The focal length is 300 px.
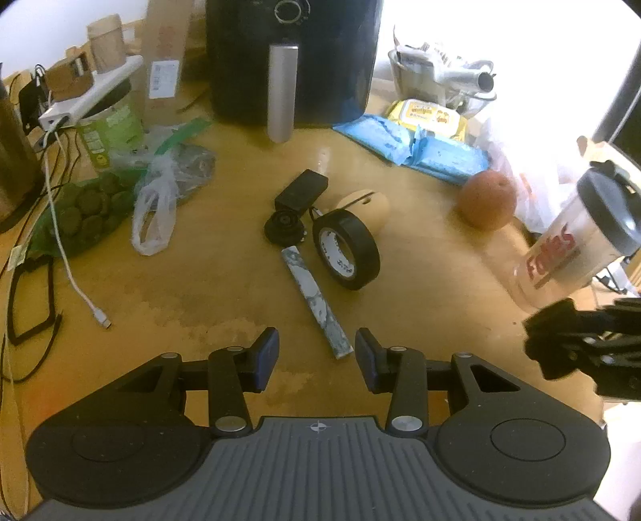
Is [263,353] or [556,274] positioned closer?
[263,353]

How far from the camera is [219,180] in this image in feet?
1.164

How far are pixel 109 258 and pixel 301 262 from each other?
0.222 m

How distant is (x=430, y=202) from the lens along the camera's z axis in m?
0.370

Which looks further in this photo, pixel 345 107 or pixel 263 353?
pixel 345 107

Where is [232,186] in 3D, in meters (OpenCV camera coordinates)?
(-0.105, -0.100, 0.351)

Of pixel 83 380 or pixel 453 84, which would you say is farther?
pixel 453 84

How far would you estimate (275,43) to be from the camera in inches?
11.43

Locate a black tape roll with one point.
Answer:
(347, 255)

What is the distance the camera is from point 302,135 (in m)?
0.418

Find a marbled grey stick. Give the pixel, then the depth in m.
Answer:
[317, 301], 0.268 m

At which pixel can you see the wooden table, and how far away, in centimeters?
(208,289), 27.8 centimeters

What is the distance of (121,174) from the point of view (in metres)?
0.301

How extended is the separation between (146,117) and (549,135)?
63.3 centimetres

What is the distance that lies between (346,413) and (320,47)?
0.411 meters

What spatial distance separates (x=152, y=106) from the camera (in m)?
0.347

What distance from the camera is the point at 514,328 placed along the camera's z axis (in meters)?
0.288

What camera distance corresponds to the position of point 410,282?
0.305 m

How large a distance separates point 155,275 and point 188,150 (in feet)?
0.608

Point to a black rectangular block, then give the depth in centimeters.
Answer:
[301,190], 33.5 centimeters

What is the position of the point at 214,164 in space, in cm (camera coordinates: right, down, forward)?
(-13.8, -13.8, 36.7)
